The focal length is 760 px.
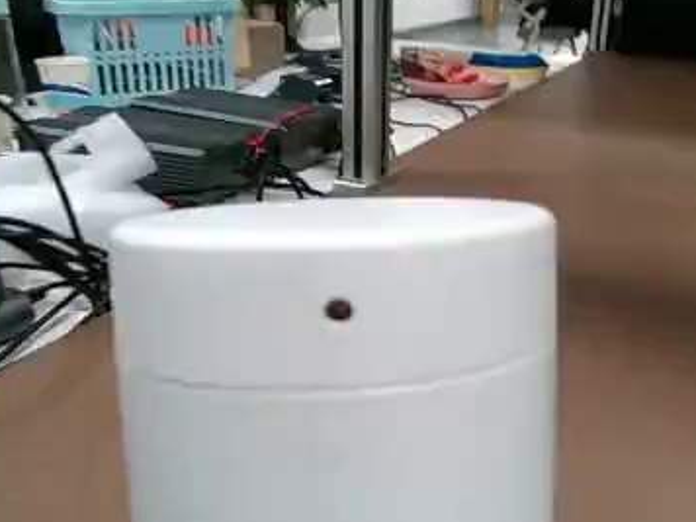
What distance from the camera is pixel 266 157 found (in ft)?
2.712

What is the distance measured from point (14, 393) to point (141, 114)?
0.510m

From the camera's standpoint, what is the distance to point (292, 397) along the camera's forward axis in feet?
0.263

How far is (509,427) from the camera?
0.290ft

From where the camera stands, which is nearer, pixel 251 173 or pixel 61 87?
pixel 251 173

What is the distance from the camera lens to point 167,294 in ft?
0.276

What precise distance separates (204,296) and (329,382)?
16mm

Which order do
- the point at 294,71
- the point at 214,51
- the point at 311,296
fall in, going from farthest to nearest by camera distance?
the point at 294,71 > the point at 214,51 > the point at 311,296

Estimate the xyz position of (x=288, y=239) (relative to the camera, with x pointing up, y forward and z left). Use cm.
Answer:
(0.2, 7.9, 0.6)

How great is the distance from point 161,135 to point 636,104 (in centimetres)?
79.5

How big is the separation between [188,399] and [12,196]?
0.551 metres

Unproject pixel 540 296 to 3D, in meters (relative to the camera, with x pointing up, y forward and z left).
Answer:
(-0.004, 0.089, -0.023)

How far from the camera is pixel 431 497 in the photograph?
8.4cm

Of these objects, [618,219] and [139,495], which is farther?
[618,219]

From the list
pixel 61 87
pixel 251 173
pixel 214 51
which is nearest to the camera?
pixel 251 173

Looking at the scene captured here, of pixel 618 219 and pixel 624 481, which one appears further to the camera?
pixel 618 219

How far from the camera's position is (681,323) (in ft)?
1.730

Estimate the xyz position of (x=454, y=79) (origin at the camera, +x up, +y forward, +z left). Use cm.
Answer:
(32.5, 135.1, -19.2)

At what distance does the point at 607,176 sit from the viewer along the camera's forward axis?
33.55 inches

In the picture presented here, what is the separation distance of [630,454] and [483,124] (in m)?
0.772

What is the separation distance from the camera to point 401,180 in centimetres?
84.2

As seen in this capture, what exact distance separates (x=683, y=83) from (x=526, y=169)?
0.728m

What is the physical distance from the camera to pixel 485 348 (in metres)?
0.084
